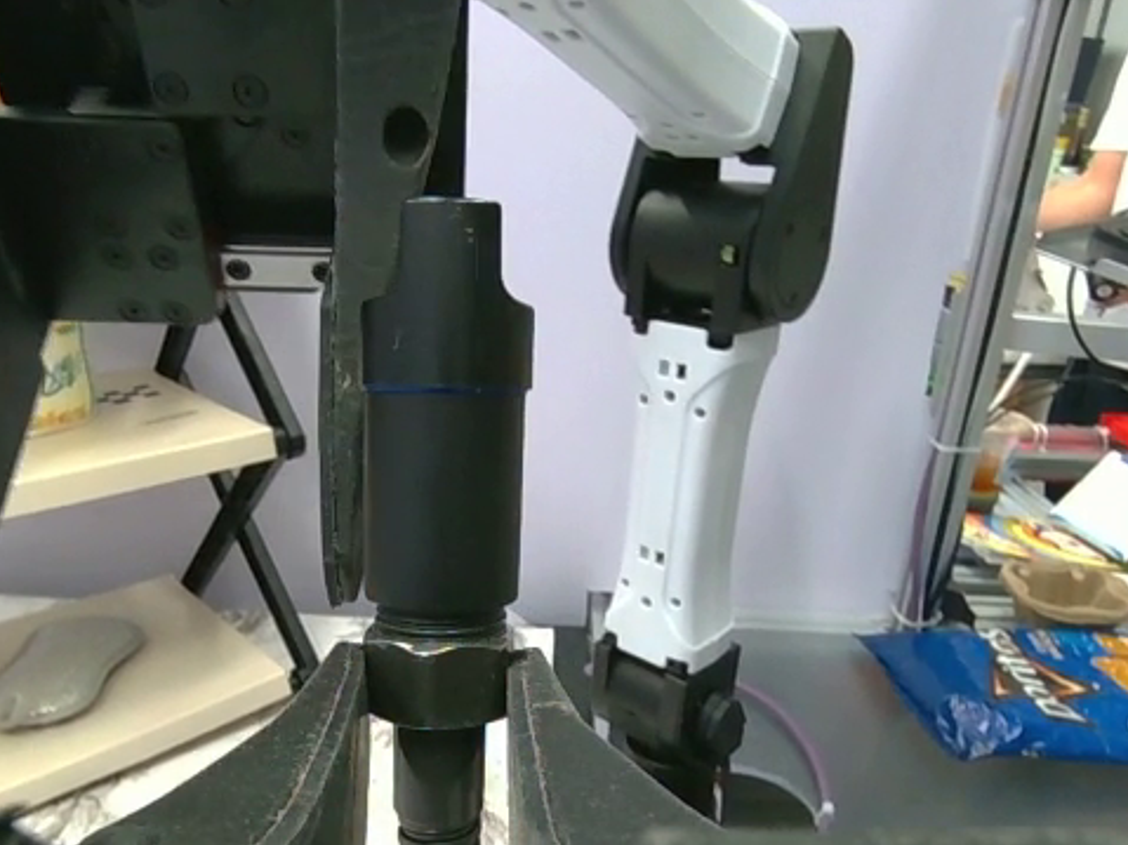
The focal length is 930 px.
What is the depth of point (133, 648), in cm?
76.0
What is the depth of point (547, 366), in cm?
81.7
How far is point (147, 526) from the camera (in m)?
0.879
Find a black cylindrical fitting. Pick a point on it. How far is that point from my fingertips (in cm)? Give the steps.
Where the fingertips would meet: pixel (442, 671), depth ≈ 14.9 cm
Black cylindrical fitting: pixel (446, 333), depth ≈ 12.5 cm
Forward = object depth − fingertip depth = 12.5 − 14.9 = -2.4 cm
Right of the fingertips ≈ 0.2 cm
Down from the fingertips ≈ -4.9 cm
Distance = √(forward² + right² + down²) = √((-2.4)² + 0.2² + (-4.9)²) = 5.5 cm
